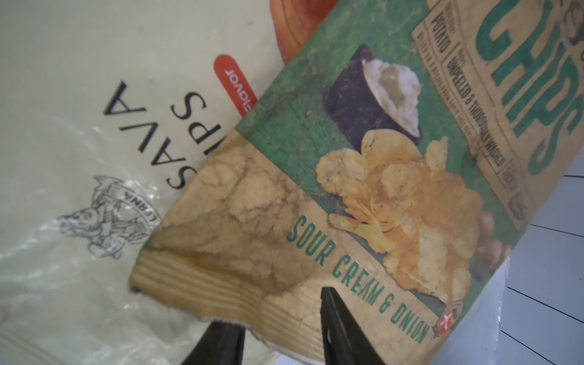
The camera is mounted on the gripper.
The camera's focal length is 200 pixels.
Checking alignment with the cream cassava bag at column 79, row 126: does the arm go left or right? Confirmed: left.
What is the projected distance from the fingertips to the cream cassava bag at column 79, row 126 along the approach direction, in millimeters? Still 7 mm.
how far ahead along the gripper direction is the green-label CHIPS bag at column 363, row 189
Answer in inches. Around 1.1 in forward.
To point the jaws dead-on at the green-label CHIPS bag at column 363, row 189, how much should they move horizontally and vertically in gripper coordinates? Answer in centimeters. Move 3.9 cm right and 3.9 cm up.
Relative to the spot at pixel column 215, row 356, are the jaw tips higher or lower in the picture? The jaw tips are higher in the picture.
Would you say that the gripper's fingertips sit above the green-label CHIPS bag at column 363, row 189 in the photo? No.
